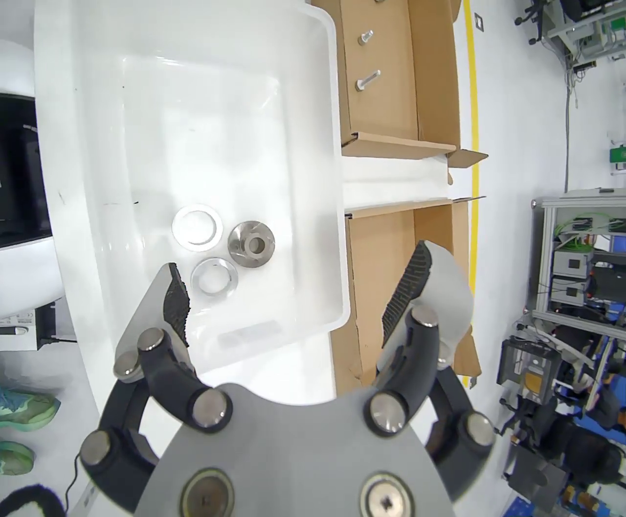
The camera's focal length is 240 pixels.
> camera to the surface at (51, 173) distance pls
around 20.1 cm
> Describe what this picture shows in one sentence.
A two-fingered gripper hovers over a white plastic bin holding a few round parts, with open cardboard boxes beside it, one containing bolts, and a cluttered lab floor in the background.
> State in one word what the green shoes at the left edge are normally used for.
Walking
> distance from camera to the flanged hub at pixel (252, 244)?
around 27.5 cm
